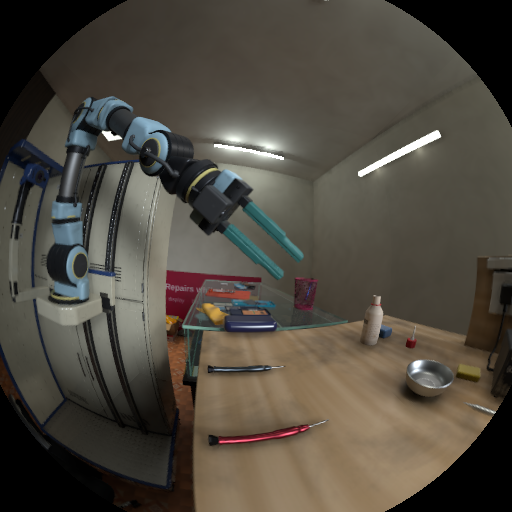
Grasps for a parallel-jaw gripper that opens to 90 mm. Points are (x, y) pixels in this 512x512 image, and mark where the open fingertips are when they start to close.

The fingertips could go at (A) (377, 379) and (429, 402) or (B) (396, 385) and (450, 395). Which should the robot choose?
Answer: B

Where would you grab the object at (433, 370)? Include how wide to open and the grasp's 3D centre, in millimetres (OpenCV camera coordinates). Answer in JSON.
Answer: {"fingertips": [[399, 378], [448, 395]], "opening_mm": 90, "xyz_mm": [226, 178, 100]}

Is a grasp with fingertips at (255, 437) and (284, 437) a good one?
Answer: No

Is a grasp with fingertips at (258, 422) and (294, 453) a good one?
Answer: Yes

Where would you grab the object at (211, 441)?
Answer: [[269, 425], [279, 449]]

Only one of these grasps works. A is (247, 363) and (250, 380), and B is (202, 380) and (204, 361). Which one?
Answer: A

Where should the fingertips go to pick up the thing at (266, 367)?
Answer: [[242, 383], [245, 361]]

